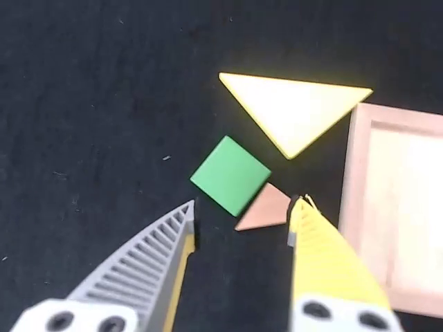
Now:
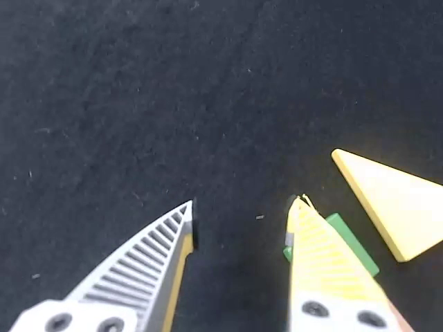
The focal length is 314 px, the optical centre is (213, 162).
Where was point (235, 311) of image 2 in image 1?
hidden
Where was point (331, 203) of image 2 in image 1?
[223, 127]
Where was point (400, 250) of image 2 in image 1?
[285, 150]
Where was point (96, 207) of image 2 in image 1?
[26, 190]
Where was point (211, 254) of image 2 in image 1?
[133, 199]
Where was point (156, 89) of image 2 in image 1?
[38, 68]
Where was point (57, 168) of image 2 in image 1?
out of view
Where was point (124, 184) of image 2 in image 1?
[42, 165]
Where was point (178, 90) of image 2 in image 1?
[59, 62]
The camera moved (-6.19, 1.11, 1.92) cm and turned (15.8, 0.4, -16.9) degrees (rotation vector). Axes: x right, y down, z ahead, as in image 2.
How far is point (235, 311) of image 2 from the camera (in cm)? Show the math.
Match in image 1: hidden, so can't triangulate
Estimated depth: about 15.4 cm
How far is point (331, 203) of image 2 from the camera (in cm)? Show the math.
Match in image 1: (223, 127)
Lens distortion: small
Corrected for the turn = (223, 127) rotated by (-15.8, -0.4, 16.9) degrees = (218, 217)
Parallax in x = 218 - 331 = -113 px
Pixels from centre = 218 - 213 = 5 px
Depth = (focal length * move right - pixels from centre * move ahead) / parallax = (314 * (-6.19) - 5 * 1.92) / (-113) = (-1943.66 - 9.6) / (-113) = -1953.26 / (-113) = 17.3 cm
